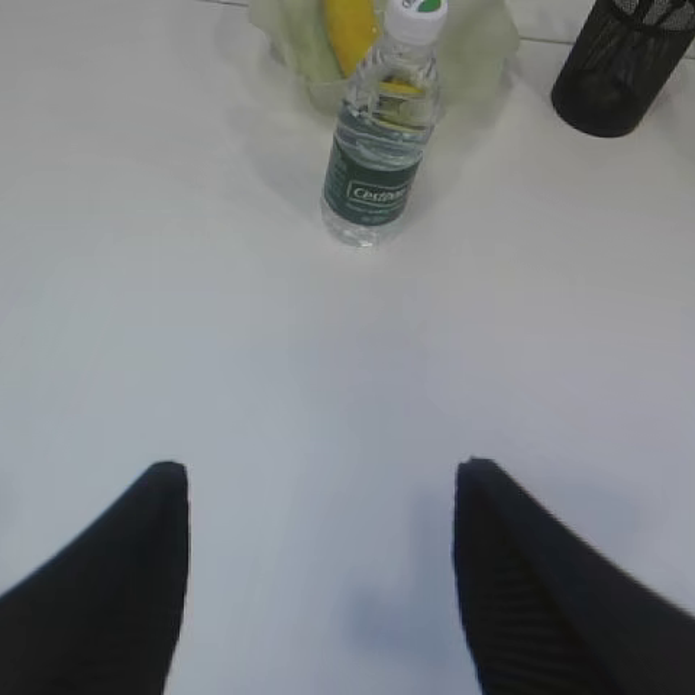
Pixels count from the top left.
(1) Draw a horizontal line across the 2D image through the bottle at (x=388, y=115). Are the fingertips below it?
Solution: Yes.
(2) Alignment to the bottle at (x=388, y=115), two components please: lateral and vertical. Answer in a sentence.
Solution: That's 4.1 centimetres to the right and 3.7 centimetres up.
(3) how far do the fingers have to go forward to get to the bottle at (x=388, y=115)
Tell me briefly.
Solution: Approx. 33.0 centimetres.
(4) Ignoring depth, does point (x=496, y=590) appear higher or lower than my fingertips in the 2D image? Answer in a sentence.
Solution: In the 2D image, point (x=496, y=590) appears lower than the fingertips.
